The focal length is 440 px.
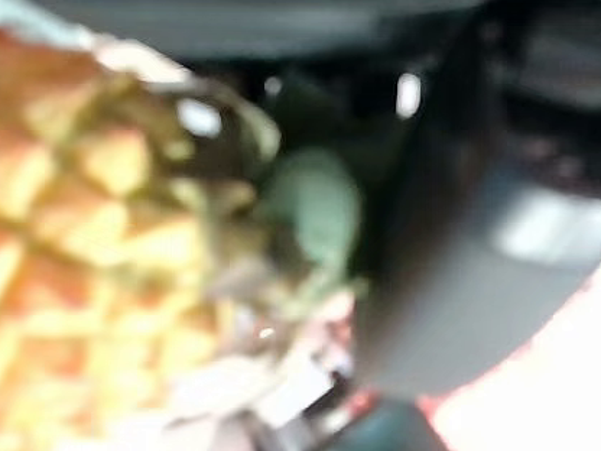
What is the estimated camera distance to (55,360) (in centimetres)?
9.2

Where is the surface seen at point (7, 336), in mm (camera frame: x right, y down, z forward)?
(-54, 21, 88)

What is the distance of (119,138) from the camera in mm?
90

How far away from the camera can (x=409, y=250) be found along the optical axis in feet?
0.259

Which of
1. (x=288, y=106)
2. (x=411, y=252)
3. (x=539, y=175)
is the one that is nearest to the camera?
(x=539, y=175)

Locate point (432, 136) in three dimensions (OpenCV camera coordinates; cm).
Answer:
(2.1, -1.4, 6.9)

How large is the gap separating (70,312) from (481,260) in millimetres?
76

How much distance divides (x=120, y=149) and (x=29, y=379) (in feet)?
0.159

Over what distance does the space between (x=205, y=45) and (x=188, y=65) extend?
0.132 feet

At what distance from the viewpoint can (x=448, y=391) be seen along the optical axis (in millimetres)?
99

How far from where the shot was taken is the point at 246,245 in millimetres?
98

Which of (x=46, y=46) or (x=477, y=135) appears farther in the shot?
(x=46, y=46)

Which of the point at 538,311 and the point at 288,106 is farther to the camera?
the point at 288,106

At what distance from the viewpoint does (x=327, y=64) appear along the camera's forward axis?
0.274 feet

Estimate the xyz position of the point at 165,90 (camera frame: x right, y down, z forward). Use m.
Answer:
(-0.031, -0.031, 0.103)

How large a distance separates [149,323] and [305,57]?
0.208 ft

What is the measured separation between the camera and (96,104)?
9.1cm

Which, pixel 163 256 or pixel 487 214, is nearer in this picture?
pixel 487 214

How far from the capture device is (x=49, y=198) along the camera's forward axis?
86 mm

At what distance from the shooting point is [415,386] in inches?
4.01

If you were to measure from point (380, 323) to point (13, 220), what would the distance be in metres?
0.075

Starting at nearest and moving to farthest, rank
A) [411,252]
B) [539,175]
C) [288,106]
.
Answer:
[539,175] → [411,252] → [288,106]
